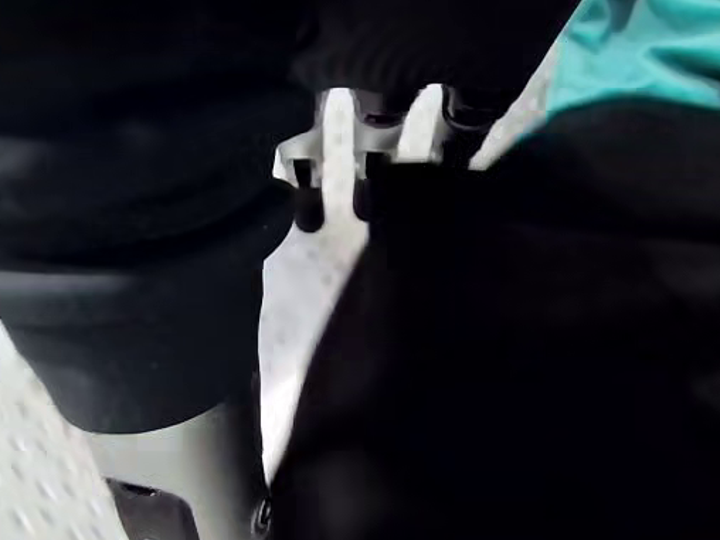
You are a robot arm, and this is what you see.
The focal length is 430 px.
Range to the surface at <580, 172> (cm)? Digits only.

14.7

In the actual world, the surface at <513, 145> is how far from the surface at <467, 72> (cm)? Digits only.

8.8

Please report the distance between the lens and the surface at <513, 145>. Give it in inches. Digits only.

6.2

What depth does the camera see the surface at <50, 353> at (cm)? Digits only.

6.0

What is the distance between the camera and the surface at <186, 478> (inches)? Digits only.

3.0

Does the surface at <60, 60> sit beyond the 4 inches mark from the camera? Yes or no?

No

